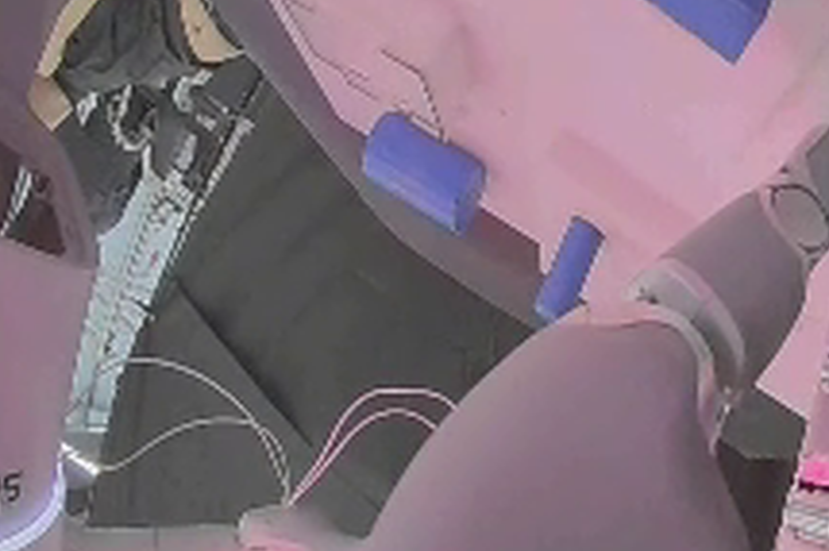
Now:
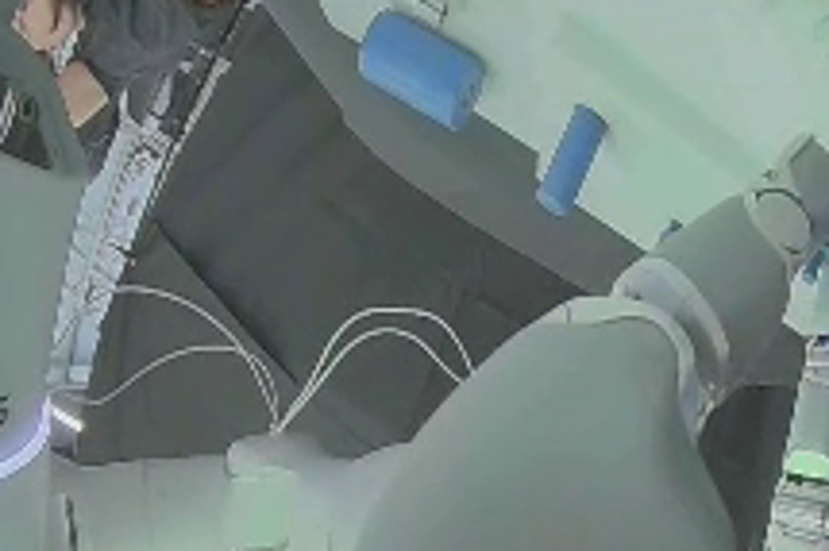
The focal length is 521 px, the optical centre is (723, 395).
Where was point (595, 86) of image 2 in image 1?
[590, 201]
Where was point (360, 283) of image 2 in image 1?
[376, 352]
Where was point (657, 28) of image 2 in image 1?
[646, 154]
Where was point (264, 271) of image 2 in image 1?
[281, 335]
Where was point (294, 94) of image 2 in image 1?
[313, 162]
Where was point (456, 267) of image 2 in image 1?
[471, 338]
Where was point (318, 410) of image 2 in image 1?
[331, 479]
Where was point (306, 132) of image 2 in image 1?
[324, 200]
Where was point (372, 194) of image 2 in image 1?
[388, 264]
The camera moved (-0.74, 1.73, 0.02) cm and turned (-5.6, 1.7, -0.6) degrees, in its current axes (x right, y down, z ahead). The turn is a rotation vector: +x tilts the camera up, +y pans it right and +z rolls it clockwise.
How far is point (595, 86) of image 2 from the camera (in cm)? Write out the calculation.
Same point in image 1: (590, 201)
Lens distortion: too large to triangulate
Depth ≈ 20.0 cm
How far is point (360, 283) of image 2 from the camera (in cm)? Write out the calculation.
Same point in image 1: (376, 352)
Lens distortion: too large to triangulate
Depth ≈ 111.8 cm
